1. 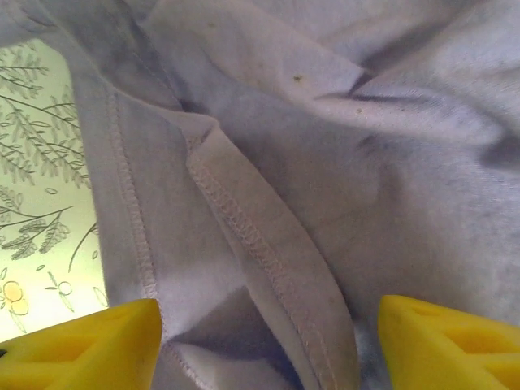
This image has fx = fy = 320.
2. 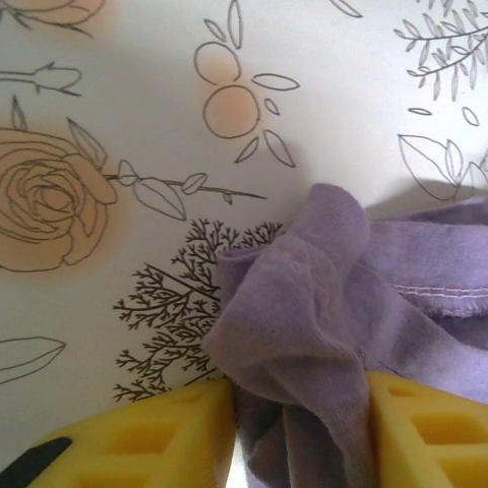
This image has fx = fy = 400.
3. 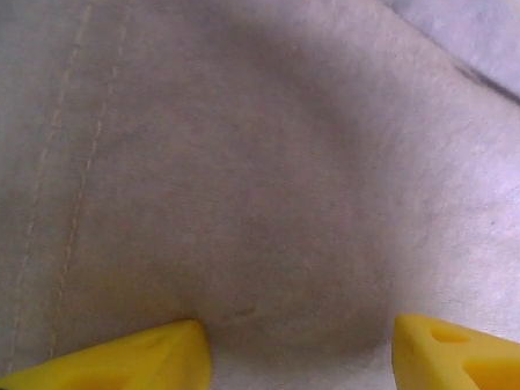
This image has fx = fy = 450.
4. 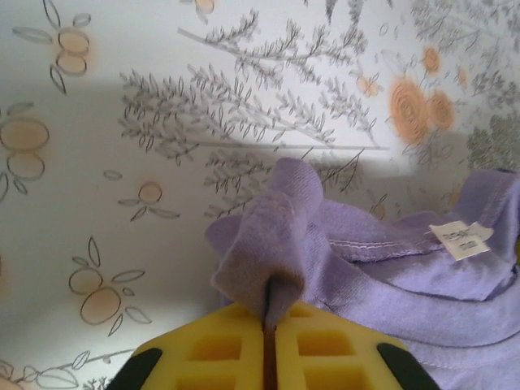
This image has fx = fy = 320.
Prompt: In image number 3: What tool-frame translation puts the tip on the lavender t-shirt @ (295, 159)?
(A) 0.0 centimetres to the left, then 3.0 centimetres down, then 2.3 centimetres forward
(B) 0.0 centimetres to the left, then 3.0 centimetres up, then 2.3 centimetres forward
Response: B

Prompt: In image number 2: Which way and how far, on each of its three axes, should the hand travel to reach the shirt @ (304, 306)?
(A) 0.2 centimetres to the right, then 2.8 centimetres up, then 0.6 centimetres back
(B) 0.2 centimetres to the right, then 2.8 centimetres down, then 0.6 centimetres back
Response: A

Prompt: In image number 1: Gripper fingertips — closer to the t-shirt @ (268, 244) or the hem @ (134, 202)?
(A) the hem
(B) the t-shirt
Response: B

